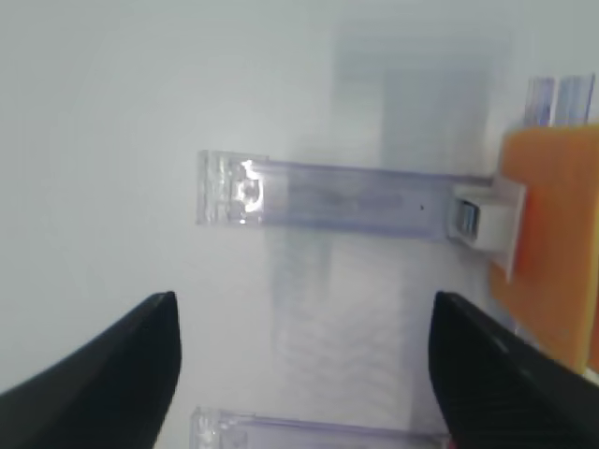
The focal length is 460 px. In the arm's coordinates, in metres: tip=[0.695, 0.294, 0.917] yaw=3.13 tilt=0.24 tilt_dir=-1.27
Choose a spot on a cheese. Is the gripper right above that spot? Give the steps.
Cheese: at (552, 242)
Where the gripper would land: (318, 219)
Gap right in the image ≈ 0.089 m
Gap up in the image ≈ 0.006 m (measured parallel to the ground, though from here the point appears below the landing spot)
Image right, in the arm's axes = (cos(yaw), sin(yaw)) = (cos(3.13), sin(3.13)) = (-1.000, 0.012)
Image up, in the arm's axes = (-sin(yaw), cos(yaw)) = (-0.012, -1.000)
Move = gap right * image right + gap up * image up = 0.089 * (-1.000, 0.012) + 0.006 * (-0.012, -1.000) = (-0.089, -0.005) m
Goal = tip + move = (0.695, 0.294) + (-0.089, -0.005) = (0.606, 0.289) m
Distance to move = sqrt((-0.089)^2 + (-0.005)^2) = 0.089 m
Lined up (within 0.02 m)? 0.089 >= 0.02, so no
